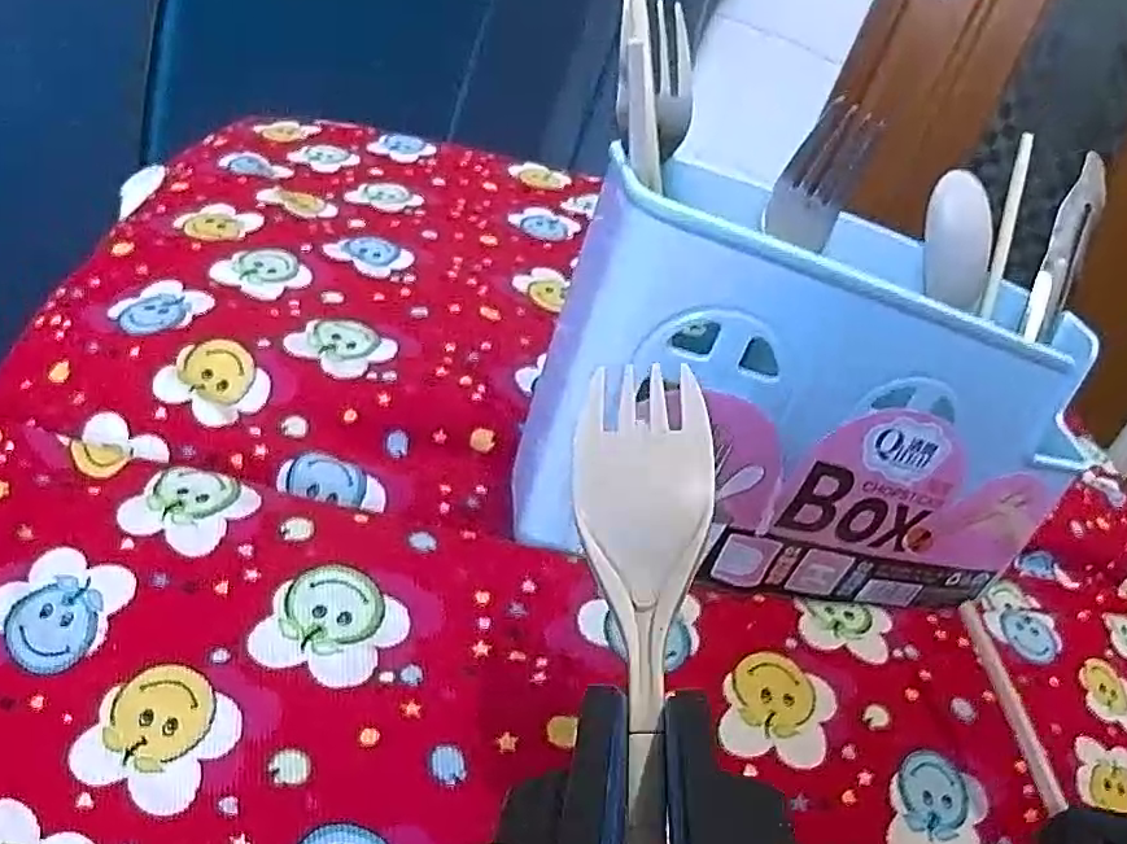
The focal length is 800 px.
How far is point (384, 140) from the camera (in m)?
0.431
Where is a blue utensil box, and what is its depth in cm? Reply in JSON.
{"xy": [898, 442], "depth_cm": 22.9}
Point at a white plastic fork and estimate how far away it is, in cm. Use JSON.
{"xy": [638, 477], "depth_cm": 14.2}
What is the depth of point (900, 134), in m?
1.389
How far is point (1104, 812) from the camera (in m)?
0.176
